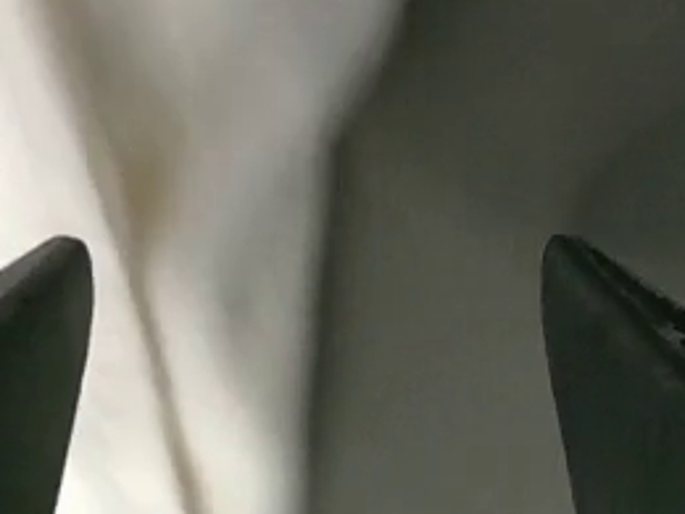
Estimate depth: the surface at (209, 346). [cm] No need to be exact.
approximately 19 centimeters
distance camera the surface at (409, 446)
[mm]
approximately 188 millimeters
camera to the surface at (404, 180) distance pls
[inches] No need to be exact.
approximately 6 inches
